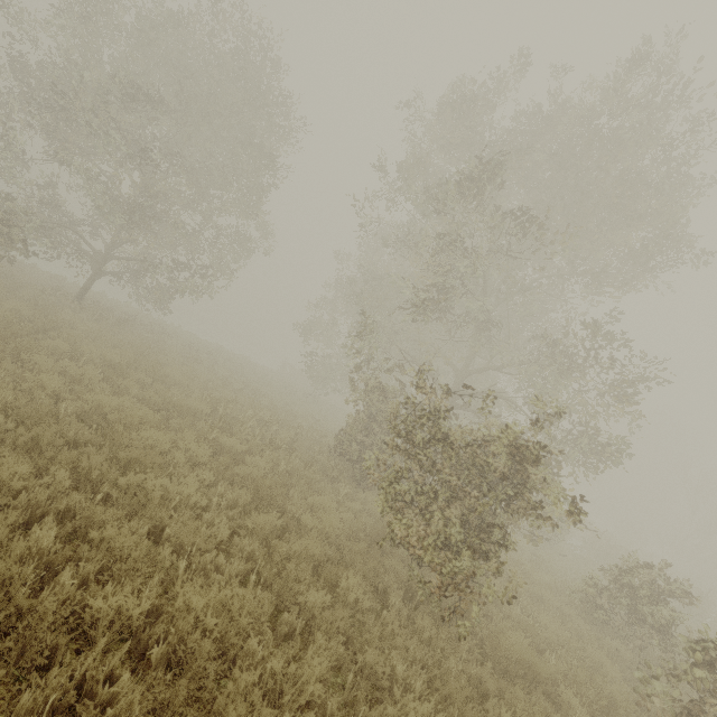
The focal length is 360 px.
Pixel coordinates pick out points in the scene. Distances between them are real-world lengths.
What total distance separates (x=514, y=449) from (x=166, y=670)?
5.14m

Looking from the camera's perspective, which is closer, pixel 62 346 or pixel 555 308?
pixel 62 346

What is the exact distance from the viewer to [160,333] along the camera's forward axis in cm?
2045

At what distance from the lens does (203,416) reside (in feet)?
34.1

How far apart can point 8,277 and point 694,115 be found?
27.8m

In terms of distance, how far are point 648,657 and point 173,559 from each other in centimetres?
1161

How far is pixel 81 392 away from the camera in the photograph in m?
7.45

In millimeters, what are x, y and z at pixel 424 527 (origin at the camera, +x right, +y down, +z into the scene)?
(1055, 2713, 5770)

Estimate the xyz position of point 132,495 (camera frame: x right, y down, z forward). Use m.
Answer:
(-3.24, 1.97, 5.15)

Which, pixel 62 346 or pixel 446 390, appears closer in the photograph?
pixel 446 390

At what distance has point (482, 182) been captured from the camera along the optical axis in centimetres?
968

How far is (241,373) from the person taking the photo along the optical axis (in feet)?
69.5

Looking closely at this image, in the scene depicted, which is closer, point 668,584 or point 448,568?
point 448,568

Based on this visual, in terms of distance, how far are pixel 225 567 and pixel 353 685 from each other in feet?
6.79

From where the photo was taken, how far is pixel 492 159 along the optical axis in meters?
9.41

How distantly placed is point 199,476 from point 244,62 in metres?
18.1

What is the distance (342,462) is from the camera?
11.4 meters

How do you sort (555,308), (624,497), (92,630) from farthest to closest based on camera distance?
(624,497) > (555,308) > (92,630)

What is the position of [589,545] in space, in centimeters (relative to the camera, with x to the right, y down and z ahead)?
(1316, 1061, 2039)

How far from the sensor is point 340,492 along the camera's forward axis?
9.34m

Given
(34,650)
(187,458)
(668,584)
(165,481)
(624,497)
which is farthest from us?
(624,497)
